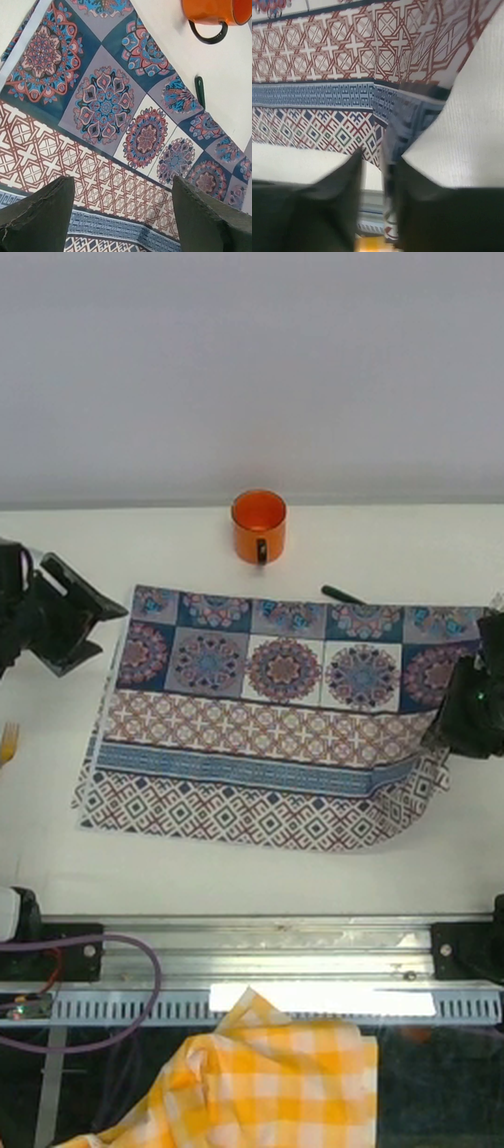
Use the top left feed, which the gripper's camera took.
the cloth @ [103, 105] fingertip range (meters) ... 0.206
